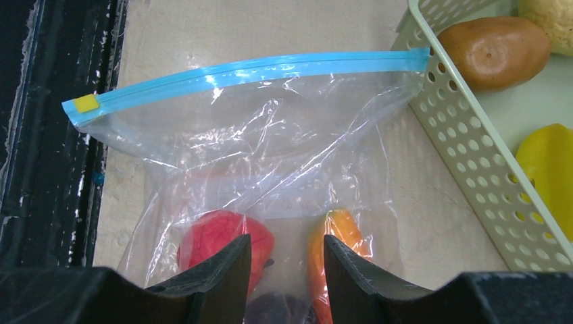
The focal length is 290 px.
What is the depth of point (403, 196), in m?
0.263
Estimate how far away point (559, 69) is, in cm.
28.0
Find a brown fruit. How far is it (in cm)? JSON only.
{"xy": [498, 46], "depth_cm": 22.2}
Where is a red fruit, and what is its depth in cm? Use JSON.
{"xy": [221, 224], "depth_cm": 20.4}
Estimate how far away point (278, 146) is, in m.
0.265
